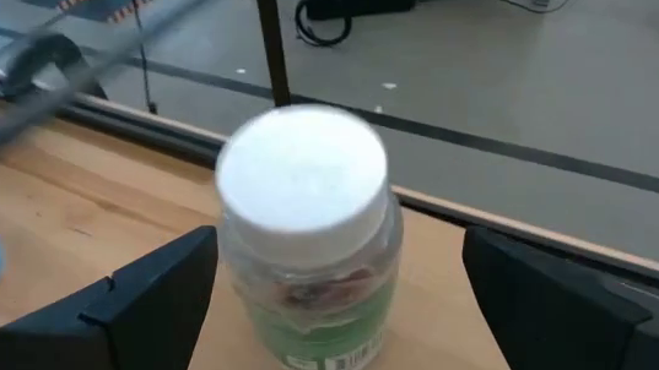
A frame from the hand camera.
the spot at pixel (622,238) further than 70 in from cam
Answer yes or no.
no

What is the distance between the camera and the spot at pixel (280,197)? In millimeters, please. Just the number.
108

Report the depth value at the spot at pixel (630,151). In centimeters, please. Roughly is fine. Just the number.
147

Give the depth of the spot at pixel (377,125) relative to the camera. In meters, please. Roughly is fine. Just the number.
1.59

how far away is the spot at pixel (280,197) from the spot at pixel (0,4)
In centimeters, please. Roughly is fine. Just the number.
332

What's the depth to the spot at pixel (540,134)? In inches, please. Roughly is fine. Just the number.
60

